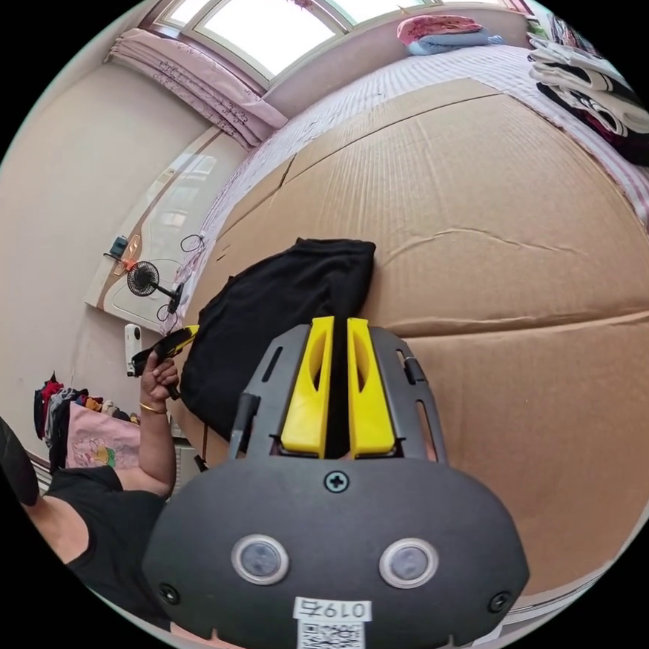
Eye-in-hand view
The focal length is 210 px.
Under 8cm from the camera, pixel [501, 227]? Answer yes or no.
no
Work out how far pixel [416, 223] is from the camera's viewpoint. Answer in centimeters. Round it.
That's 28cm.
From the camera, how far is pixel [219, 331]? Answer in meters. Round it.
Approximately 0.57m.
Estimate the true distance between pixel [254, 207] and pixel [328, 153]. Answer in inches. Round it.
Close to 19in.
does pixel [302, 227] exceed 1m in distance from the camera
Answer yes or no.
no
